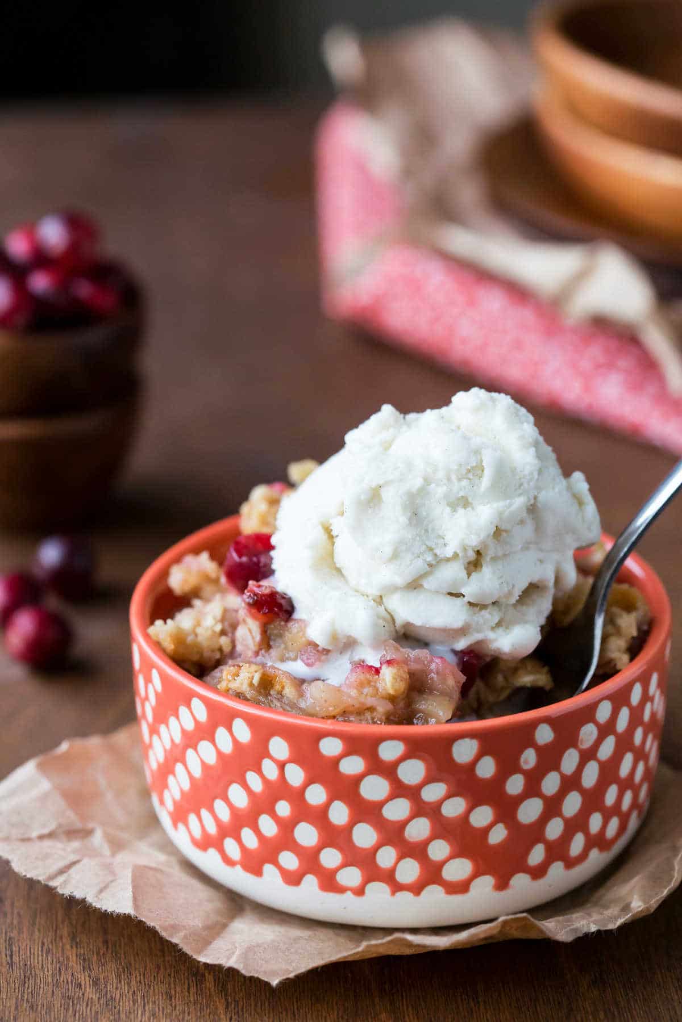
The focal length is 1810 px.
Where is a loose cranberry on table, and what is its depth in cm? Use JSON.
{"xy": [66, 566], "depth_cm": 52.7}
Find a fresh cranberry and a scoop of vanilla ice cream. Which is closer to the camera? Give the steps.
Fresh cranberry: at (67, 237), depth ~ 55.1 cm
Scoop of vanilla ice cream: at (436, 531), depth ~ 36.3 cm
Comparison: 36.3 < 55.1
Closer to the camera: scoop of vanilla ice cream
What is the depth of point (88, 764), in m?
0.42
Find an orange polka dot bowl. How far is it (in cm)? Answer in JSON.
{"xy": [396, 787], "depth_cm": 34.9}
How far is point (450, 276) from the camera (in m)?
0.68
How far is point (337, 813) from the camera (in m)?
0.35
